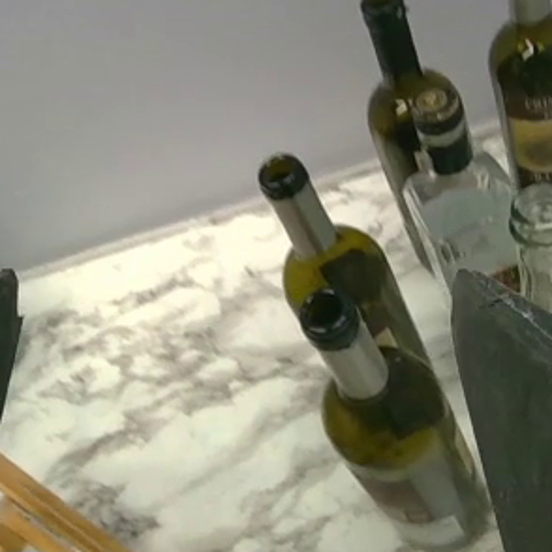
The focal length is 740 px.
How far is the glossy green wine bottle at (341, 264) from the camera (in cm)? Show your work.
Real size ≈ 6.9 cm
Edge pixels: (284, 289), (379, 248)
Size in pixels = √((379 − 284)² + (289 − 248)²) = 103 px
Distance from the camera = focal length × real size ÷ size in pixels = 740 × 6.9 ÷ 103 = 49.6 cm
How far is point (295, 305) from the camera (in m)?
0.496
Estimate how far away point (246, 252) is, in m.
0.794
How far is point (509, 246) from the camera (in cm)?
49.7
